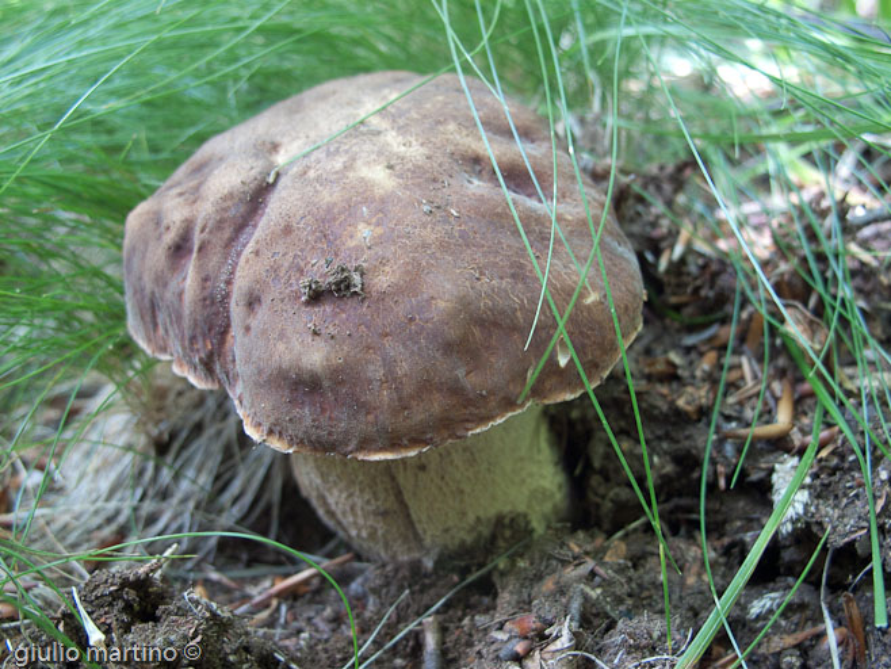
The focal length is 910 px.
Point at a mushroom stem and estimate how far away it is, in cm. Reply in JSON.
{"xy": [443, 492], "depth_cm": 22.0}
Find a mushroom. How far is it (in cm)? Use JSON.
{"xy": [387, 304], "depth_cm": 17.4}
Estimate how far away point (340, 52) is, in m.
0.295
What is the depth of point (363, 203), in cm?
18.4
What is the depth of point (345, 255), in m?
0.179
